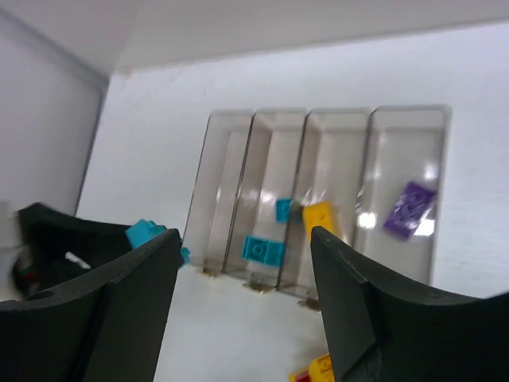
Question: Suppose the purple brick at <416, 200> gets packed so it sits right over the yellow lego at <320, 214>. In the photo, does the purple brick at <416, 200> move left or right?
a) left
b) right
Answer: a) left

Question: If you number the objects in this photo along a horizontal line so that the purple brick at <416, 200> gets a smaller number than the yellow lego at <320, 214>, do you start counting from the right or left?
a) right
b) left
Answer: a) right

